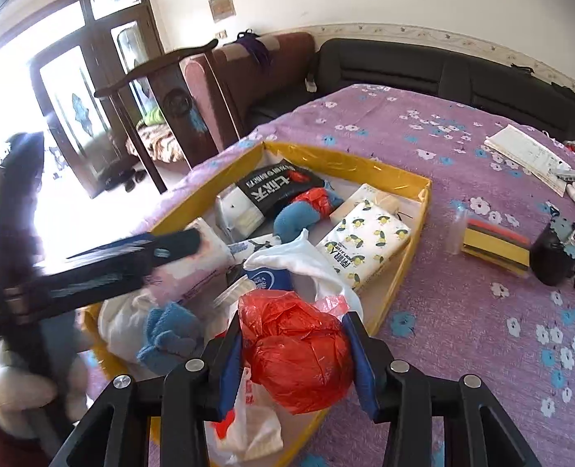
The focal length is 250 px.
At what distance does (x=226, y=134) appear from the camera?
4.206ft

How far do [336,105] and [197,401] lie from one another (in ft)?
1.89

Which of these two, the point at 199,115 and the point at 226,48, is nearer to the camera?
the point at 199,115

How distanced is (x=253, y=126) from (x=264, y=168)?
1.21 m

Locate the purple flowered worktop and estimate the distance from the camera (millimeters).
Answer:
(463,317), 165 millimeters

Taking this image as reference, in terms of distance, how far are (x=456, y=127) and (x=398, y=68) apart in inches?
43.07

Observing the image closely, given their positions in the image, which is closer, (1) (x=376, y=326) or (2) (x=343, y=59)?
(1) (x=376, y=326)

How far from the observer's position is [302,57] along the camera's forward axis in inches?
56.29

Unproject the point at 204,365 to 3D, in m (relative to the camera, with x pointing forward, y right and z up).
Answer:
(0.074, -0.028, -0.044)

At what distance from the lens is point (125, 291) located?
0.10 m

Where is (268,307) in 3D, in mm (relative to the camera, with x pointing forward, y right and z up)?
(104, -8, -31)

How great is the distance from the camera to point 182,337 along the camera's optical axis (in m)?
0.16

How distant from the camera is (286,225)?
0.786ft

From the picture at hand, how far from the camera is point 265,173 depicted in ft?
0.90

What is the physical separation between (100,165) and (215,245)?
304.9 centimetres

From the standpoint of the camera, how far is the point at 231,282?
202mm

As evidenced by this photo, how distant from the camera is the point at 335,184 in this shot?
0.30 m

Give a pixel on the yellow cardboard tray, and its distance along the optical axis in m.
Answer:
(406, 255), 0.170 m

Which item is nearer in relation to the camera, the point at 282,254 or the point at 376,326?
the point at 376,326
